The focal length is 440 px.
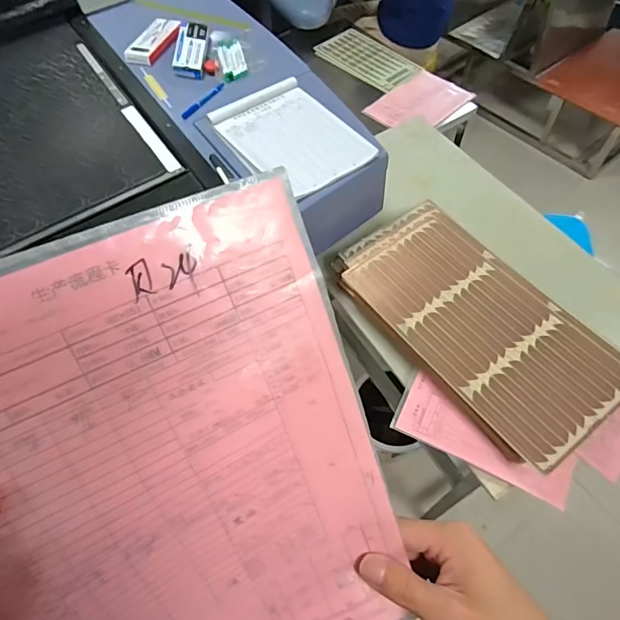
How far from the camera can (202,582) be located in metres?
0.253

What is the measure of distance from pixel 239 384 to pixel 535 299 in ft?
2.554

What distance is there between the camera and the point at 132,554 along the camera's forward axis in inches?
8.78

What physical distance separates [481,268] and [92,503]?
835mm

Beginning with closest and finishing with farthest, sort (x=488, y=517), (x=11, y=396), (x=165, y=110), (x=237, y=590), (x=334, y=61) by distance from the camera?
(x=11, y=396)
(x=237, y=590)
(x=165, y=110)
(x=488, y=517)
(x=334, y=61)

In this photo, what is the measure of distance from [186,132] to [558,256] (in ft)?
2.913

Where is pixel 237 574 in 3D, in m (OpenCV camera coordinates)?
(-0.043, 0.157, 0.263)

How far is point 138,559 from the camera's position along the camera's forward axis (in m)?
0.226

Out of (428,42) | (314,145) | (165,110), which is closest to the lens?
(314,145)

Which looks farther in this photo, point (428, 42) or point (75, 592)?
point (428, 42)

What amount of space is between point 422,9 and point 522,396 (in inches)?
64.65

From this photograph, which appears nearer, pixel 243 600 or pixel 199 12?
pixel 243 600

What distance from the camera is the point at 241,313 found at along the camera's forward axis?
225mm

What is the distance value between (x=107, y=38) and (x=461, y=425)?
1306 millimetres

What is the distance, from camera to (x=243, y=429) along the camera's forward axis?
0.768 feet

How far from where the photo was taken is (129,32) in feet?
3.994

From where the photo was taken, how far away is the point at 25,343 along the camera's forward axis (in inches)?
7.59

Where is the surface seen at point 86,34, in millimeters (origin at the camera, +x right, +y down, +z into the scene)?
(-611, -751, 1205)

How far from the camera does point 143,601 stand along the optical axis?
0.774 ft

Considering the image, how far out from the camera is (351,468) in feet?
0.893

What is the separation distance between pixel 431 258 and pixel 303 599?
73.3cm

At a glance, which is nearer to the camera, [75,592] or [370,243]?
[75,592]

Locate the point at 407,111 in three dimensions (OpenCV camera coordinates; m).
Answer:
(0.316, -0.641, 1.427)
